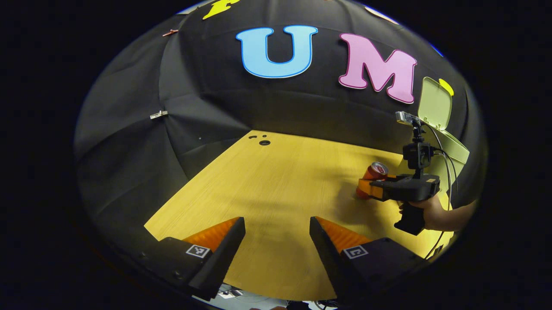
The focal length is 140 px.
Q1. Quick one: depth of the point at (255, 85)?
A1. 51.8 cm.

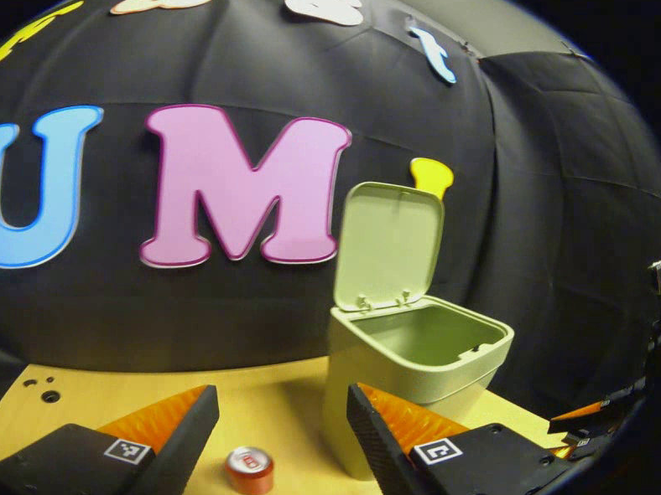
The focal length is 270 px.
Q2. Quick one: depth of the point at (175, 254)?
A2. 38.7 cm.

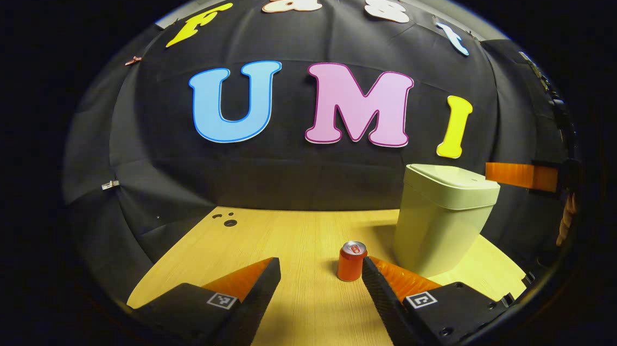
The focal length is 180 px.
Q3. Quick one: depth of the point at (370, 187)?
A3. 61.3 cm.

